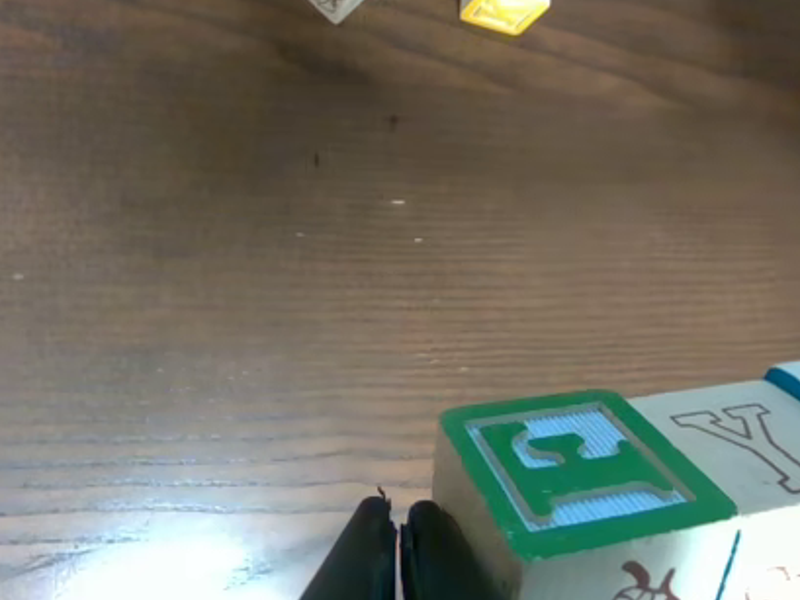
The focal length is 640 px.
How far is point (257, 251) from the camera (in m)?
0.246
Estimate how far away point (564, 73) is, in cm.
29.5
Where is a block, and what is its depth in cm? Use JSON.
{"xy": [591, 514], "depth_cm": 7.6}
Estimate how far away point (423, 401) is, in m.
0.265
